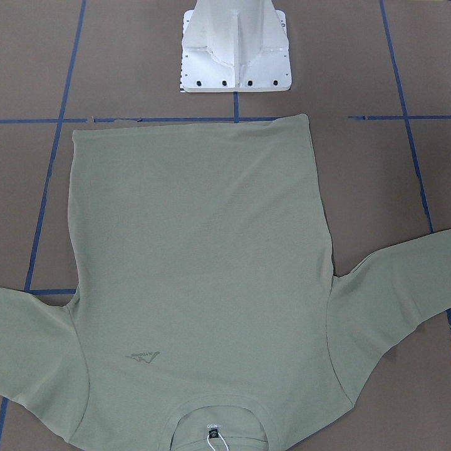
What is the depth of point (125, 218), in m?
0.878
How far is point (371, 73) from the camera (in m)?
1.073
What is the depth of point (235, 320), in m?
0.802
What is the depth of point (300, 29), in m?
1.124
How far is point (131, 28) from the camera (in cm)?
110.9
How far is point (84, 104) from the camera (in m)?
1.001
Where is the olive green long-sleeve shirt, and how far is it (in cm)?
(208, 299), 81.4 cm
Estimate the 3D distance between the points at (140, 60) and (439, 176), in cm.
76.2
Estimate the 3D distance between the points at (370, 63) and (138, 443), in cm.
97.4
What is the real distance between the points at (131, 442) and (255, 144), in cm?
62.8
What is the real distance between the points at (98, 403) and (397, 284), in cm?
57.8
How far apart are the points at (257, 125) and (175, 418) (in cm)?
62.3
